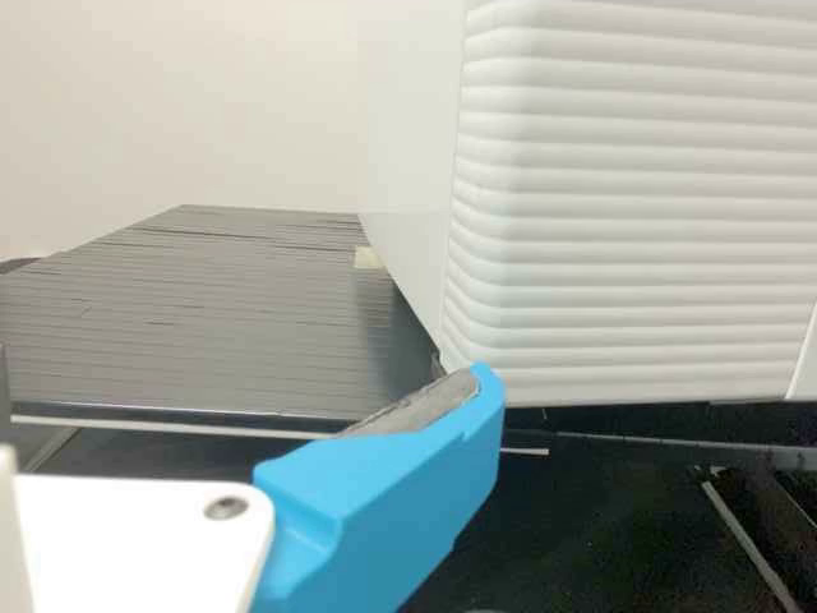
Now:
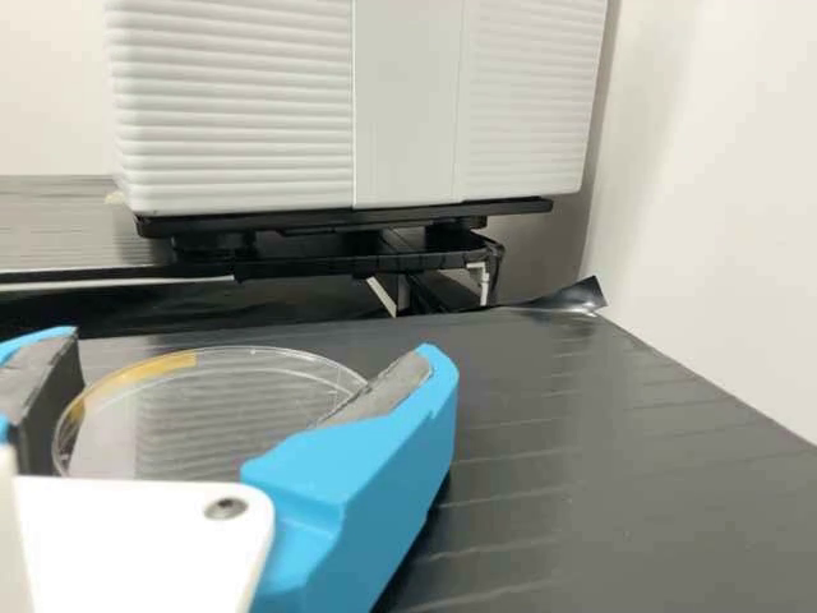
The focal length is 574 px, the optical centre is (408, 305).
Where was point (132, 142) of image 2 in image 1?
[485, 309]
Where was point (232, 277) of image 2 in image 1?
[546, 452]
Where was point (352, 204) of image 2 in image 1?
[785, 396]
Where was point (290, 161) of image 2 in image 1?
[709, 337]
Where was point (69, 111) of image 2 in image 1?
[313, 143]
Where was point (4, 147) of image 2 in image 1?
[250, 175]
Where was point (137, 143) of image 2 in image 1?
[495, 309]
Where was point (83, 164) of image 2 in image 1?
[319, 195]
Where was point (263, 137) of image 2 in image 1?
[679, 302]
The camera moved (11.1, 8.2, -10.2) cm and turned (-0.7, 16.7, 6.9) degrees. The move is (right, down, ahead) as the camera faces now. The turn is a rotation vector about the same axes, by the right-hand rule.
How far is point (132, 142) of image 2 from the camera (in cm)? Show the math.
Same point in image 1: (485, 309)
Lens distortion: small
With the camera's turn undone = (485, 309) rotated by (0.7, -16.7, -6.9) degrees = (316, 303)
Disparity in x = 316 - 132 = 184 px
Pixels from centre = 316 - 408 = -92 px
Depth = (focal length × move right - pixels from centre × move ahead) / disparity = (574 × 11.1 - (-92) × (-10.2)) / 184 = (6371.4 - 938.4) / 184 = 5433 / 184 = 29.5 cm
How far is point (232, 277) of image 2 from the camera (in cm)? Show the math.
Same point in image 1: (546, 452)
Lens distortion: small
With the camera's turn undone = (546, 452) rotated by (0.7, -16.7, -6.9) degrees = (392, 433)
Disparity in x = 392 - 232 = 160 px
Pixels from centre = 392 - 408 = -16 px
Depth = (focal length × move right - pixels from centre × move ahead) / disparity = (574 × 11.1 - (-16) × (-10.2)) / 160 = (6371.4 - 163.2) / 160 = 6208.2 / 160 = 38.8 cm
